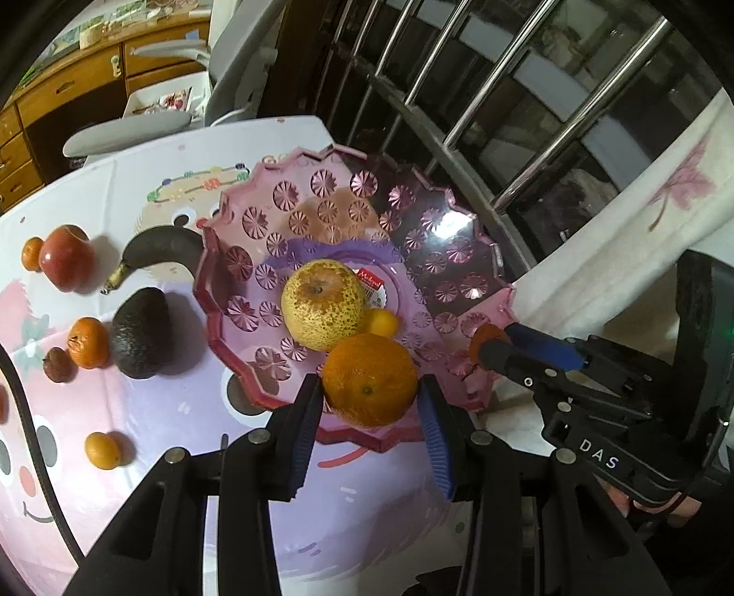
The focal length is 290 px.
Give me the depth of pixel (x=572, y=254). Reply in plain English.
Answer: The depth of pixel (x=572, y=254) is 18.0cm.
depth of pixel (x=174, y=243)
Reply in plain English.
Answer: The range from the camera to pixel (x=174, y=243) is 21.8cm.
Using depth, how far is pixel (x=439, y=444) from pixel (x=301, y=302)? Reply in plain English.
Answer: Pixel (x=439, y=444) and pixel (x=301, y=302) are 14.6cm apart.
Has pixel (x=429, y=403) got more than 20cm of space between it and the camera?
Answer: no
